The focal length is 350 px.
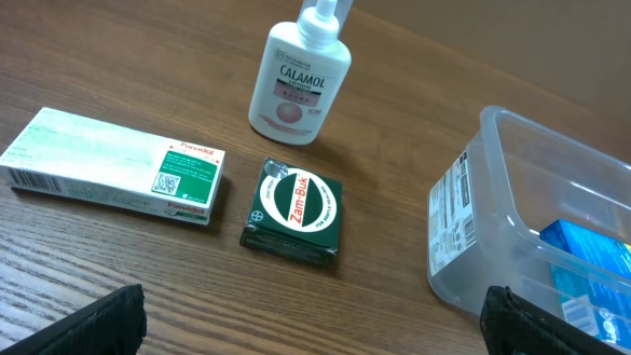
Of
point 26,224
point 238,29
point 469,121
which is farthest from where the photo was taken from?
point 469,121

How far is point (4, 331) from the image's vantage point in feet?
0.548

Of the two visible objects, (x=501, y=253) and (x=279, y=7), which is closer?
(x=501, y=253)

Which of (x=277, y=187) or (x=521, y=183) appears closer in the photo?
(x=277, y=187)

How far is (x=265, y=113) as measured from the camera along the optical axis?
0.943ft

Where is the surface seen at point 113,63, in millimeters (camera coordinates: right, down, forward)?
(-177, -100, 306)

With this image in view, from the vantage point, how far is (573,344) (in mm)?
63

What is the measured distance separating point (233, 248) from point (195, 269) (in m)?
0.027

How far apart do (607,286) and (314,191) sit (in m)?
0.182

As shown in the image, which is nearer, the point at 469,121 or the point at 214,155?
the point at 214,155

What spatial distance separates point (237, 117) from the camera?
0.313 meters

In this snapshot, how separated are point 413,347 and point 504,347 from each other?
163mm

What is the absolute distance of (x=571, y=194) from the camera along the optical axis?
309mm

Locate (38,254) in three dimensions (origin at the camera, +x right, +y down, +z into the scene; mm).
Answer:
(-154, 43, 192)

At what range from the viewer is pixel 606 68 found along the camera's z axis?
563 mm

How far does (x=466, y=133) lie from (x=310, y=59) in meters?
0.262

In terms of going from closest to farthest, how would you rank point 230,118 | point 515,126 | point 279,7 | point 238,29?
1. point 515,126
2. point 230,118
3. point 238,29
4. point 279,7

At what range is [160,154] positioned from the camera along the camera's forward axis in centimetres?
22.5

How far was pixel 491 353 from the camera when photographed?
0.090m

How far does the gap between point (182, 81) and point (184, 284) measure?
192 millimetres

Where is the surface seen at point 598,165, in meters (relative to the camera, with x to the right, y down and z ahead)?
(0.231, -0.010, 0.284)

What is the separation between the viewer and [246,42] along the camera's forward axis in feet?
1.291
